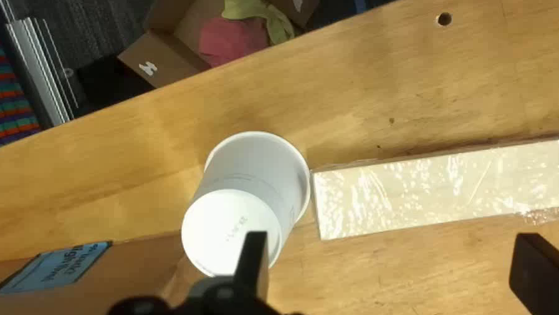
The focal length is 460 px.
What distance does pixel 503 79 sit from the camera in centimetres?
33.6

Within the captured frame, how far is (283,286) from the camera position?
39.5 centimetres

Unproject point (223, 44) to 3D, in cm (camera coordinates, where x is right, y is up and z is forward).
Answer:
(-12.9, 26.1, 109.1)

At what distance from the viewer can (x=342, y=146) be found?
361 millimetres

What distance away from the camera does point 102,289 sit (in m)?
0.31

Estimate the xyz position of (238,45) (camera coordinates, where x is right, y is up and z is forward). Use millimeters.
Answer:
(-94, 258, 1088)

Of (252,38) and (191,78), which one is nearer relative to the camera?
(191,78)

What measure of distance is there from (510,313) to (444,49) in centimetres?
23.2

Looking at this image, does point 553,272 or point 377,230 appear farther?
point 377,230

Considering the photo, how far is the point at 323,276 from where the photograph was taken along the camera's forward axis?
0.39 metres

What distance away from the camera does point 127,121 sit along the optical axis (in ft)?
1.23

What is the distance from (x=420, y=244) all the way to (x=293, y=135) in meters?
0.14

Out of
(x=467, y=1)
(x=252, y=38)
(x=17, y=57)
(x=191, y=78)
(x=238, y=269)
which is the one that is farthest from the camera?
(x=17, y=57)

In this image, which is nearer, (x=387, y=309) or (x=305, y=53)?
(x=305, y=53)

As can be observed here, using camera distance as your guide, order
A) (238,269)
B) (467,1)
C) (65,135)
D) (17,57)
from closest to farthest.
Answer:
(238,269), (467,1), (65,135), (17,57)

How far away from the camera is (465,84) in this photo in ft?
1.12

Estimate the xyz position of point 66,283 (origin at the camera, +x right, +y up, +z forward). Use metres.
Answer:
(-0.153, -0.091, 0.334)

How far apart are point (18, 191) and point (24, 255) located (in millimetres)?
60

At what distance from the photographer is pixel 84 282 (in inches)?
12.97

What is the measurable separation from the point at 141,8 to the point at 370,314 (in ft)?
3.66

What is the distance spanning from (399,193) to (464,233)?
0.247 feet

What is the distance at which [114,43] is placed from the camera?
129.3 cm

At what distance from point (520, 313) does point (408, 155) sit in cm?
17.8
